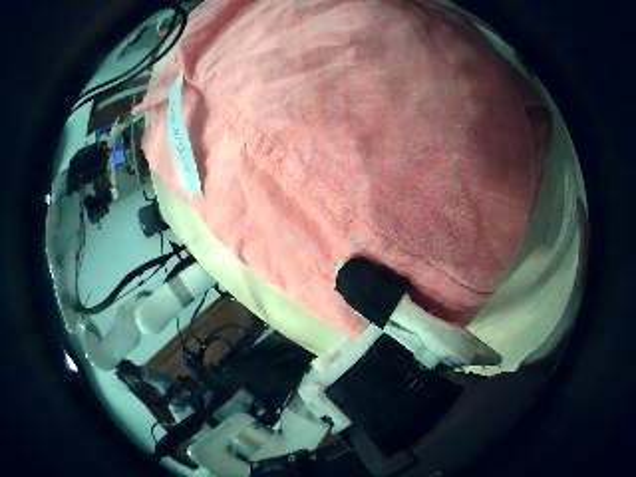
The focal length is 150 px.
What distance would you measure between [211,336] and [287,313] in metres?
0.749

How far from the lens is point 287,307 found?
18.6 cm

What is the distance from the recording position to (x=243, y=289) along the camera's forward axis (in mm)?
248

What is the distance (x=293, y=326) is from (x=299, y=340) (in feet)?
0.191

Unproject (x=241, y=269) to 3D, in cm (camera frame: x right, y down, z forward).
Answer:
(-10.5, 5.2, 20.5)

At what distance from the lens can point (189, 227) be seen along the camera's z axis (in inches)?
10.73

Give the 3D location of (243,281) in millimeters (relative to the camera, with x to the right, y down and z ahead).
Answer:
(-113, 77, 226)

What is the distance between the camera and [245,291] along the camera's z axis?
0.248m

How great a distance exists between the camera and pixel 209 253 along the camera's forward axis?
26.2 cm

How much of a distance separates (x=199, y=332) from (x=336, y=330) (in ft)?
5.719

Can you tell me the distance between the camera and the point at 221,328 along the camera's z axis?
0.635 metres

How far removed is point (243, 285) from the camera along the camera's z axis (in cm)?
23.6

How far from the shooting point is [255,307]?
0.266 meters

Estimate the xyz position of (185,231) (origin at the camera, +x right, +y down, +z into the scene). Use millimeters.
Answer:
(-326, -7, 312)

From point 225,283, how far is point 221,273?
0.124ft

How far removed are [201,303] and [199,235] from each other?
311mm

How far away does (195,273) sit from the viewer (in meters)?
0.366
